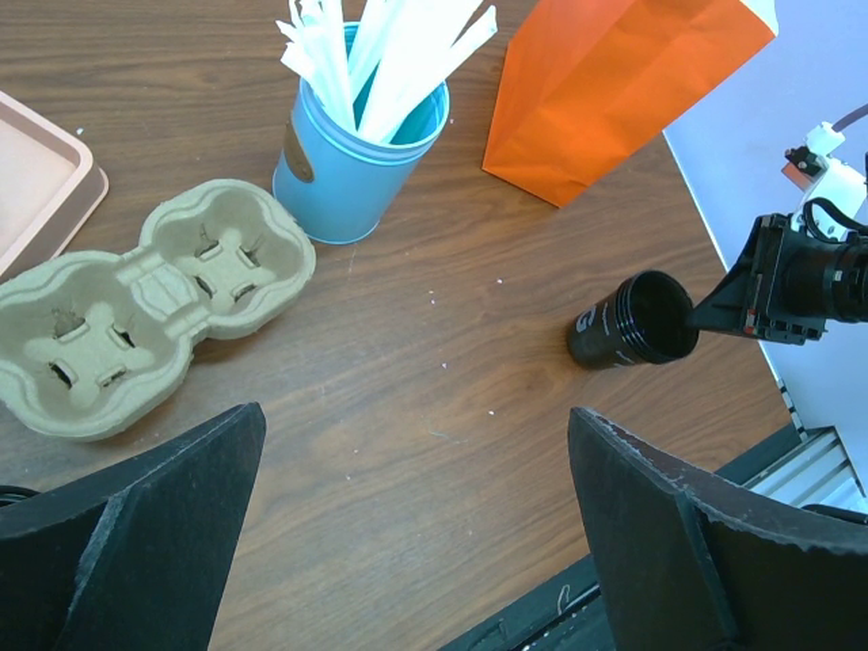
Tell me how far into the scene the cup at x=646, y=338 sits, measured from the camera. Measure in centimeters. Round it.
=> 50
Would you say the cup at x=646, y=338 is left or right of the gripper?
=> right
